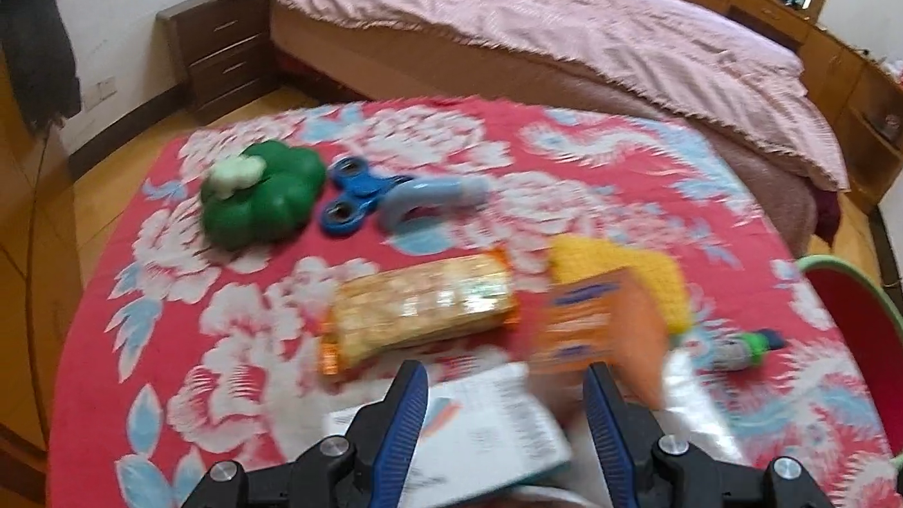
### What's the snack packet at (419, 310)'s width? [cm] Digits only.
4.0

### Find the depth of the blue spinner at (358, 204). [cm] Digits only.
23.5

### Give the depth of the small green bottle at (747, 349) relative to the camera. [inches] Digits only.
7.6

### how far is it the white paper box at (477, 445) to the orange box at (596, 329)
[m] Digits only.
0.064

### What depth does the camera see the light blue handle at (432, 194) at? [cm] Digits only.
23.3

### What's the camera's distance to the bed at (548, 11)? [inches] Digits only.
32.4

